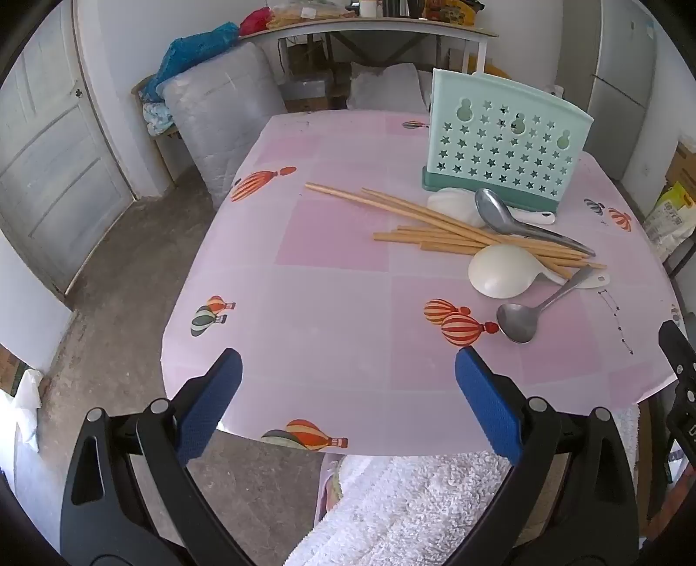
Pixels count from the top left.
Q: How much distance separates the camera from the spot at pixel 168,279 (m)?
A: around 0.864 m
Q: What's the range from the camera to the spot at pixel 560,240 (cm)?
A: around 22.6 cm
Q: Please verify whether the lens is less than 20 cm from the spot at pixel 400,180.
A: no
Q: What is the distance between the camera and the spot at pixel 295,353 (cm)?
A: around 18.0 cm
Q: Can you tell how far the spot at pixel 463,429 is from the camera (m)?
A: around 0.141 m
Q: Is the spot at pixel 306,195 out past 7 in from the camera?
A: yes
